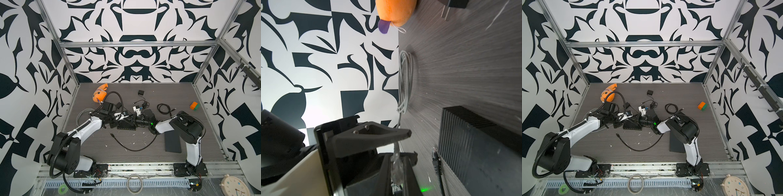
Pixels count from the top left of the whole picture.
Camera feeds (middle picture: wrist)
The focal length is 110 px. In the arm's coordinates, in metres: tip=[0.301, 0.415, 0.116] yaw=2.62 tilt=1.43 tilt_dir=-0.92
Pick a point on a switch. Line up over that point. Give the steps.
Switch: at (486, 153)
Where the gripper would land: (398, 161)
Error right in the image ≈ 0.017 m
Error up in the image ≈ 0.010 m
Image right, in the arm's axes = (cos(yaw), sin(yaw)) = (cos(2.62), sin(2.62)) = (-0.867, 0.498)
Image up, in the arm's axes = (-sin(yaw), cos(yaw)) = (-0.498, -0.867)
Move = error right × image right + error up × image up = 0.017 × (-0.867, 0.498) + 0.010 × (-0.498, -0.867) = (-0.020, 0.000) m
Goal = tip + move = (0.301, 0.415) + (-0.020, 0.000) = (0.281, 0.415) m
Length of the move = √((-0.020)² + 0.000²) = 0.02000 m
Already lined up (within 0.02 m)? 0.02000 ≥ 0.02, so no
